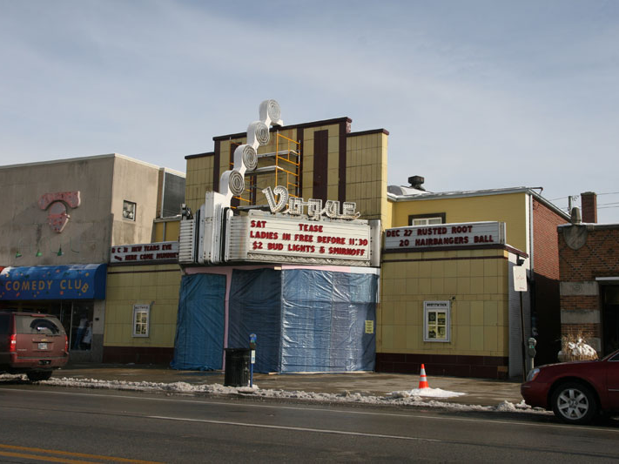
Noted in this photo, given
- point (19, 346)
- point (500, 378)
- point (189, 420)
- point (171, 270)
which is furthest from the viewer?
point (171, 270)

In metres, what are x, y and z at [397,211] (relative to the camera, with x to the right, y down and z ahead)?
(3.65, -0.83, 28.09)

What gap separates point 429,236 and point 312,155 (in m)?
5.88

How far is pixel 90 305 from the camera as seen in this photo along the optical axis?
30.5m

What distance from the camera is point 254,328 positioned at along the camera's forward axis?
23746 mm

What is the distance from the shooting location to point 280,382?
20.3 metres

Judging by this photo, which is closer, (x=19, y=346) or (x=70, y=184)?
(x=19, y=346)

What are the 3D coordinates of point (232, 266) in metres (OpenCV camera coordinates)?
(-2.78, 1.25, 24.37)

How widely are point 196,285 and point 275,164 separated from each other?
5.83 meters

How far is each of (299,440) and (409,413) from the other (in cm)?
460

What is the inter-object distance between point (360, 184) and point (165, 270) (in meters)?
9.20

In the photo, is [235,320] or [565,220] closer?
[235,320]

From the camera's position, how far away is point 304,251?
23837mm

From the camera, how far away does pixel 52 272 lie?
30485 mm

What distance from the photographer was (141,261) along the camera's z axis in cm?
2938

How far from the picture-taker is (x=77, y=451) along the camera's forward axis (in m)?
8.58

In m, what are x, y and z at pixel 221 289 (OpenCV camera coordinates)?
(-3.18, 2.08, 24.62)

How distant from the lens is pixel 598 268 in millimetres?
21213

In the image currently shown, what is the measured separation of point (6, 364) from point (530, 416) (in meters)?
13.6

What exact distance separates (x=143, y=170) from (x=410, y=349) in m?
15.4

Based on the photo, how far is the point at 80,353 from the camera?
30240 mm

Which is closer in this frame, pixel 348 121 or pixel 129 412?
pixel 129 412

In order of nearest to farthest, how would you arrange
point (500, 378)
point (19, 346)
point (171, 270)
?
point (19, 346) → point (500, 378) → point (171, 270)
